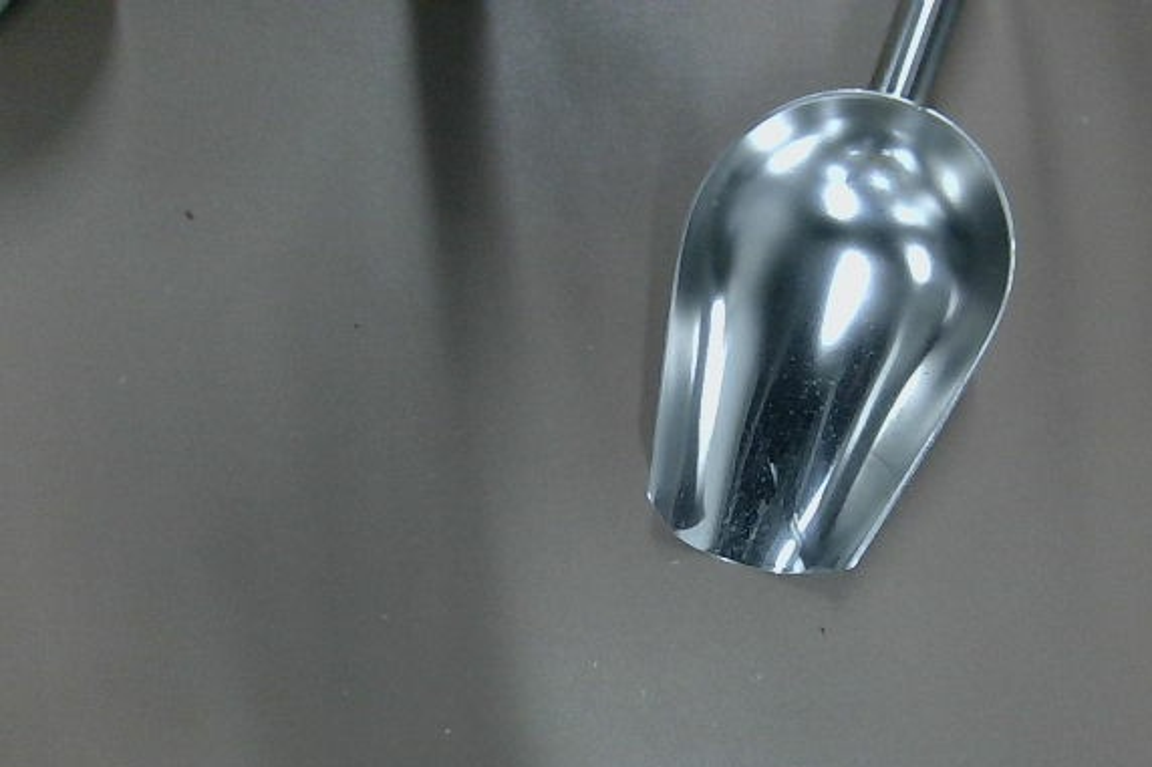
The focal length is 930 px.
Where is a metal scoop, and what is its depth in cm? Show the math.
Pixel: (830, 343)
Opposite edges: (681, 237), (1000, 323)
Size in pixels = sqrt((1000 - 681)**2 + (323 - 237)**2) = 330 px
Physical size ~ 10.0 cm
Distance = focal length * physical size / size in pixels = 930 * 10.0 / 330 = 28.2 cm
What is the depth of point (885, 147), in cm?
27.5
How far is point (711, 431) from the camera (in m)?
0.295
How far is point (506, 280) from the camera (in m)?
0.310
